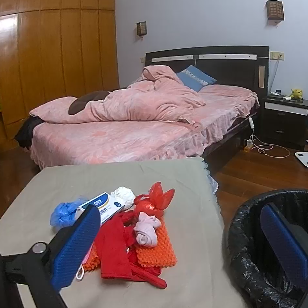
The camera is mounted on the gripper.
> Which one's nearer, the crumpled red bag at (154,203) or point (268,186)?
crumpled red bag at (154,203)
> Which one's nearer, the stiffer box at (104,208) or point (114,240)?
point (114,240)
> Which one's nearer, point (296,249) or point (292,38)?
point (296,249)
> Which one's nearer, point (150,16) or point (88,52)?
point (150,16)
